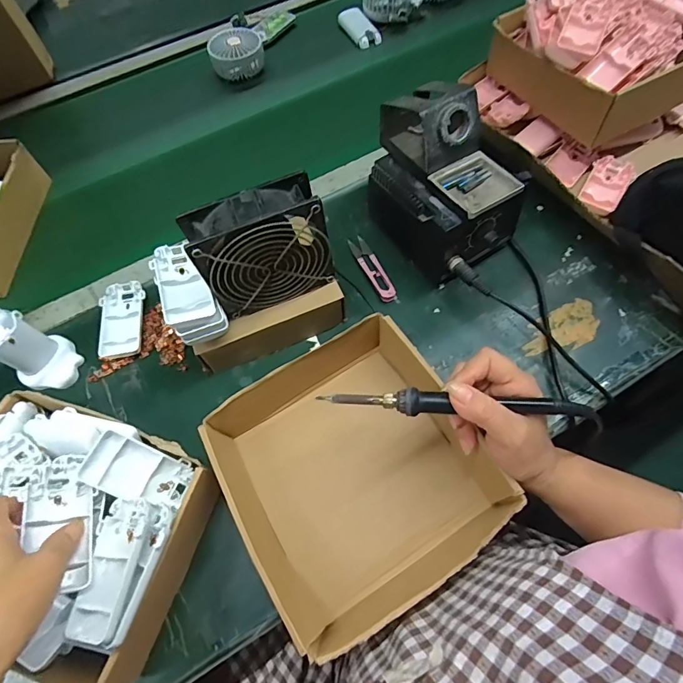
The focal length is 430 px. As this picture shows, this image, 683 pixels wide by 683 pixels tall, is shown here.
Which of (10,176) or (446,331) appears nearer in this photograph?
(446,331)

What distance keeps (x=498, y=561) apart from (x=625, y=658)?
0.462 feet

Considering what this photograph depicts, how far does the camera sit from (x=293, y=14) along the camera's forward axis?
79.4 cm

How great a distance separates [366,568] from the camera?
39.7 cm

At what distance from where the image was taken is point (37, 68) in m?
0.716

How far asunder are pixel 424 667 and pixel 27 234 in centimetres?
67.4

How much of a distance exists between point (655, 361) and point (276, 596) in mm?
437

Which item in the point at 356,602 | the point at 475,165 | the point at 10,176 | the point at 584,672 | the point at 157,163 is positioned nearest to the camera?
the point at 584,672

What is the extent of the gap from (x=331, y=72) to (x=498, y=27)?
261 mm

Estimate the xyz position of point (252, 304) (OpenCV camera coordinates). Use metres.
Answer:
(-0.091, -0.038, 0.440)

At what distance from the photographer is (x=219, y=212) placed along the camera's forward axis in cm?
36.6

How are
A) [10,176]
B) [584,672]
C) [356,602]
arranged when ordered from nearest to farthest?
[584,672] < [356,602] < [10,176]

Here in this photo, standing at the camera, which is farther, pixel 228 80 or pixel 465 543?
pixel 228 80

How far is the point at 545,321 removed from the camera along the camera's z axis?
484 millimetres

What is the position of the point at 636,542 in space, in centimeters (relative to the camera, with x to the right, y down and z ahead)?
(18.4, 12.5, 27.0)

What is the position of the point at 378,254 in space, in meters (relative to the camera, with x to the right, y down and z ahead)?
(0.045, -0.108, 0.536)

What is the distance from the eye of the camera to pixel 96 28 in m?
0.867

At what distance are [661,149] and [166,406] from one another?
727 mm

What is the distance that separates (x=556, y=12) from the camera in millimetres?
537

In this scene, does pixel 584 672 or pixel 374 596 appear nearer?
pixel 584 672

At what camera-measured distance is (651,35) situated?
495 mm

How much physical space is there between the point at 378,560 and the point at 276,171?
2.033 feet

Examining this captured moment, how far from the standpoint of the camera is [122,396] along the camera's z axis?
0.473 meters
